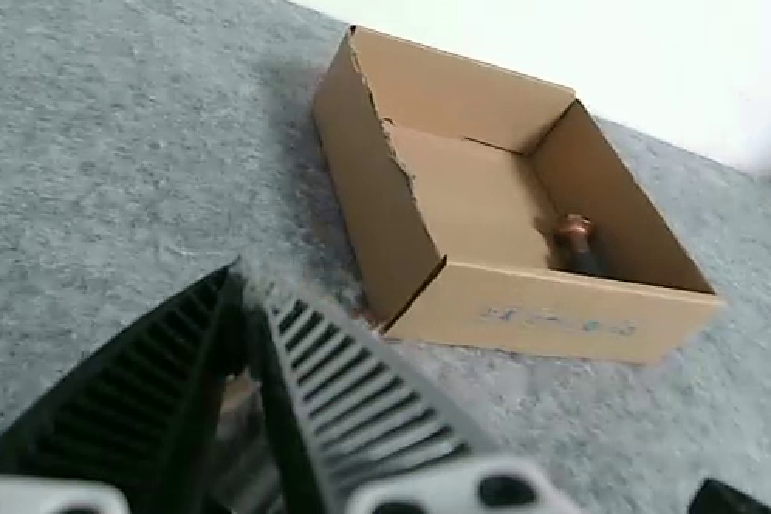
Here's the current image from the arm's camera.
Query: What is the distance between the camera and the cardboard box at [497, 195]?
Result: 38.7 cm
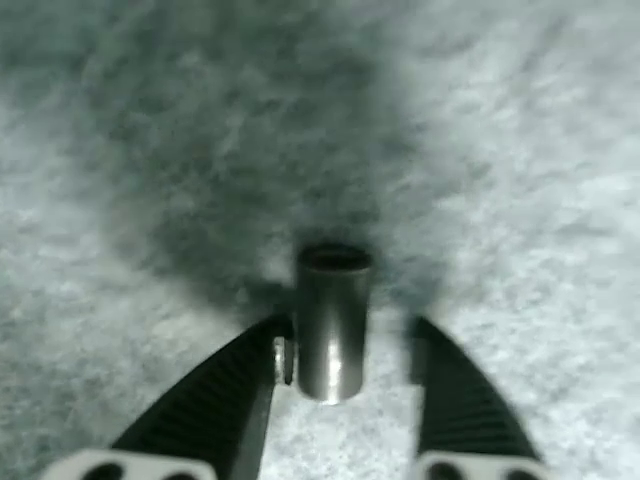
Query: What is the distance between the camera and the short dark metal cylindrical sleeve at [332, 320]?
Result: 10.3 cm
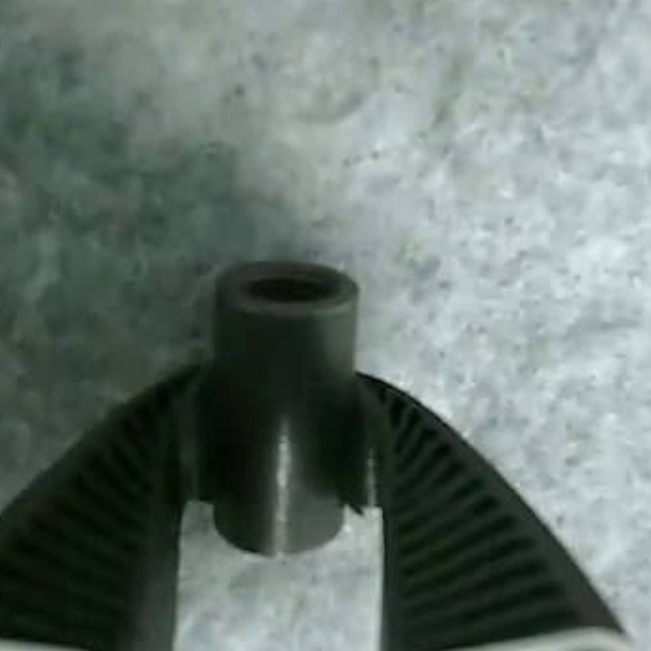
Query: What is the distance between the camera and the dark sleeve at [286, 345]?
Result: 10.2 cm
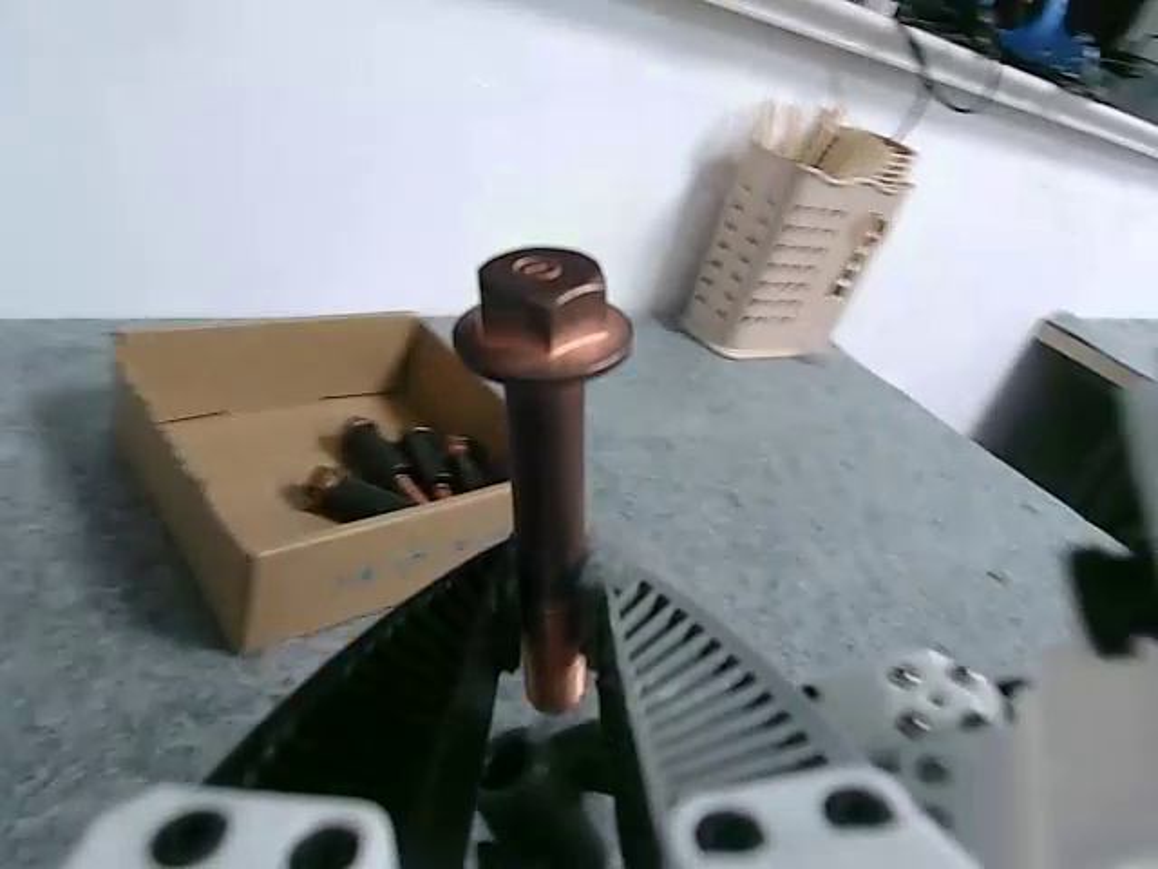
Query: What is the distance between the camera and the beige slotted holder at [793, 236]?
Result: 62.2 cm
